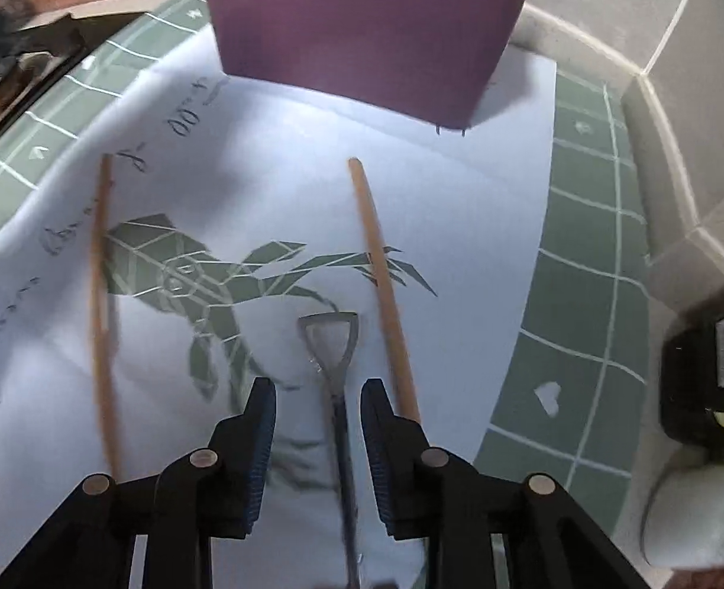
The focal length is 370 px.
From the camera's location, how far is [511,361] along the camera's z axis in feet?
0.501

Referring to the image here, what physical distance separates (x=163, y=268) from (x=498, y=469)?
0.572 ft

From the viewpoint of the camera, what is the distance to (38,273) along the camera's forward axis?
0.140m

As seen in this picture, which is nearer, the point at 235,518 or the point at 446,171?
the point at 235,518

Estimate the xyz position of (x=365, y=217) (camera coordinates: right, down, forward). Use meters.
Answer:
(0.002, -0.037, 0.173)

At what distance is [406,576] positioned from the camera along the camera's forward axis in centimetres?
11.1

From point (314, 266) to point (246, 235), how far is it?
36 millimetres

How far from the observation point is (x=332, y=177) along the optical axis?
0.593ft

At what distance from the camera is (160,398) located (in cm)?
12.9

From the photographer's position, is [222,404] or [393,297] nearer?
[222,404]

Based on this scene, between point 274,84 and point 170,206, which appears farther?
point 274,84

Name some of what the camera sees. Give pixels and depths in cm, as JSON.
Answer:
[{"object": "small metal utensil", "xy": [337, 361], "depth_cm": 14.5}, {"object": "caddy", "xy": [361, 29], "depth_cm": 15.8}]

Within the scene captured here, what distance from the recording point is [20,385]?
0.115 meters

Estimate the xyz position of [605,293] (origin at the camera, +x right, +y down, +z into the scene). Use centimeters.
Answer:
(12.8, 0.0, 15.9)

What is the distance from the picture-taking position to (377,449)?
88 mm

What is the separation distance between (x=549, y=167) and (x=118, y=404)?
26.6cm

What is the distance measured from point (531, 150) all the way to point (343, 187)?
5.07 inches

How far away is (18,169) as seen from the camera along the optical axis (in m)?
0.158
